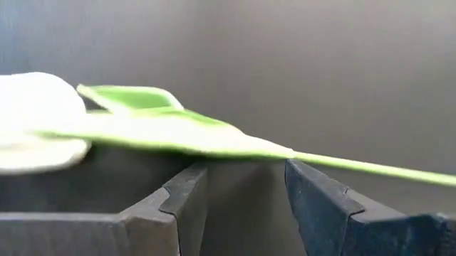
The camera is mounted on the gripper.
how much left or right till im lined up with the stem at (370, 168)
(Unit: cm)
That's 7.6 cm to the right.

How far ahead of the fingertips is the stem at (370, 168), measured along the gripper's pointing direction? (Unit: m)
Approx. 0.027 m.

